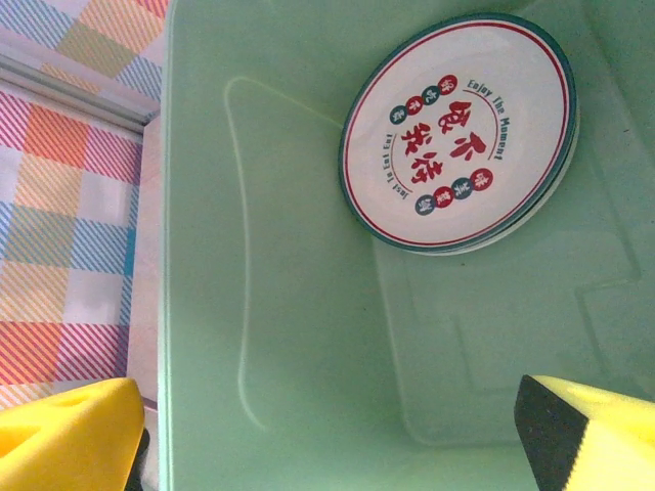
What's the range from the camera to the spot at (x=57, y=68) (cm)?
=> It's about 62.6cm away.
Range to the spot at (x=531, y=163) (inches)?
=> Somewhere near 10.1in.
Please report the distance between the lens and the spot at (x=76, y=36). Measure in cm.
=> I'd estimate 56.9cm.
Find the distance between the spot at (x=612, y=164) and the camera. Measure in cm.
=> Roughly 25.5cm from the viewpoint.
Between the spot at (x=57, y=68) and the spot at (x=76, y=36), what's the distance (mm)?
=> Looks like 89mm.
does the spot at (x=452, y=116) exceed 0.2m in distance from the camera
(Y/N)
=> Y
